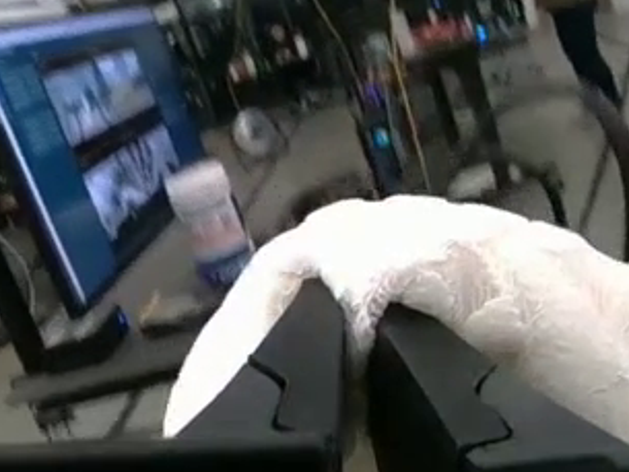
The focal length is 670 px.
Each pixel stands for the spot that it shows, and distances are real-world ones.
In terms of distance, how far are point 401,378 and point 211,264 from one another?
1.116 metres

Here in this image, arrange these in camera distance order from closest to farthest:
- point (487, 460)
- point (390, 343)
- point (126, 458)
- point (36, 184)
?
point (126, 458) → point (487, 460) → point (390, 343) → point (36, 184)

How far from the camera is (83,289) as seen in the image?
93.2 centimetres

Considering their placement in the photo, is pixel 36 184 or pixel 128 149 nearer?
pixel 36 184

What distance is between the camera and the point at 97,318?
113.2 cm

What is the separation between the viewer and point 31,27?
932 mm

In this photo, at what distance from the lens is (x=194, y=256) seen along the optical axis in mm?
1205

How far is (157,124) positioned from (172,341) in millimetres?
419

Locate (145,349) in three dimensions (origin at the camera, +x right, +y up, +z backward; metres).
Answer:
(-0.277, -0.184, -1.097)

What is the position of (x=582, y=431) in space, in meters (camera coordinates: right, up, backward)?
(0.024, -0.018, -0.063)

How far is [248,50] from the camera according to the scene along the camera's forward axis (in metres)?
4.642

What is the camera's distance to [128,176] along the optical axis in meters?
1.112

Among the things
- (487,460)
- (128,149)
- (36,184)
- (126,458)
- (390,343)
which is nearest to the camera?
(126,458)

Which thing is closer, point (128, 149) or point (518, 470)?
point (518, 470)

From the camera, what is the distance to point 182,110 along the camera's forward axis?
137.9 cm

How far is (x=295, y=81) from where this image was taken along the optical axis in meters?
4.702

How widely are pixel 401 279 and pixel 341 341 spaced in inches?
0.66

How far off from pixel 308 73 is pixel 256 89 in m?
0.385

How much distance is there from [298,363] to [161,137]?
1.236m

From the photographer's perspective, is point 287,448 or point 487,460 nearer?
point 287,448

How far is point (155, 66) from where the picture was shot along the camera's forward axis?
4.227ft

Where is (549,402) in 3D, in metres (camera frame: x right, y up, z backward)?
(0.023, -0.017, -0.069)

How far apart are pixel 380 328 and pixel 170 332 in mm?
1064
